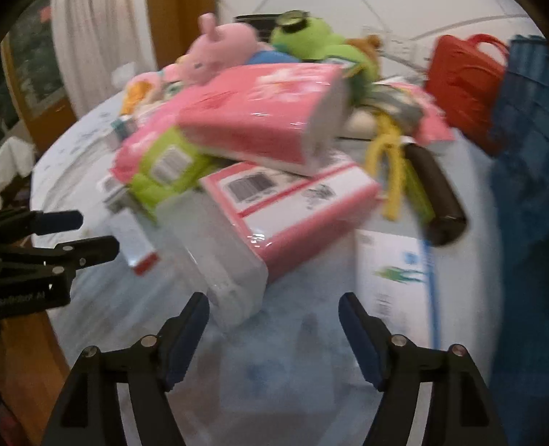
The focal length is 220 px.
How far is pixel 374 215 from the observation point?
0.186 metres

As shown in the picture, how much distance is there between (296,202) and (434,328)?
14.1cm

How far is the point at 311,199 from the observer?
132 mm

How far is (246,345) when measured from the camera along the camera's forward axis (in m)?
0.128

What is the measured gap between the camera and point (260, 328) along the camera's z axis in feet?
0.441

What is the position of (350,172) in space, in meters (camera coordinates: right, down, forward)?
(0.053, -0.036, 0.146)

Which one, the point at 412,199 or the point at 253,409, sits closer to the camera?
the point at 253,409

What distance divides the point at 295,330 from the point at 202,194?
0.353 ft

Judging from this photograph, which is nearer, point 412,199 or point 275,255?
point 275,255

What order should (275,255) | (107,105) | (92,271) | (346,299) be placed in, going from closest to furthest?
(346,299), (275,255), (92,271), (107,105)

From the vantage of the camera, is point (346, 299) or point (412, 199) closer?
point (346, 299)

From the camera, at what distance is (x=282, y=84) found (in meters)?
0.127

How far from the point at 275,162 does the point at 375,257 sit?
98 millimetres

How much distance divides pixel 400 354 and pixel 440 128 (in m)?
0.323

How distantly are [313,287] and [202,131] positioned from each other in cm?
13.7

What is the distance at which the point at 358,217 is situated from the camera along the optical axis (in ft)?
0.526

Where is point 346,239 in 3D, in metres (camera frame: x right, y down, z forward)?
(0.058, 0.013, 0.173)

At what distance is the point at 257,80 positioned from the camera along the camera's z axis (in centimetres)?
13.9

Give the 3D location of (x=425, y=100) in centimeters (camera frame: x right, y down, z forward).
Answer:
(23.9, -20.0, 25.4)

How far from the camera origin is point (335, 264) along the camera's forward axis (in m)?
0.160

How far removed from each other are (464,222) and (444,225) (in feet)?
0.077

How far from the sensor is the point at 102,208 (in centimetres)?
20.5

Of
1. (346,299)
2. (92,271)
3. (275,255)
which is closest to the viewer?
(346,299)
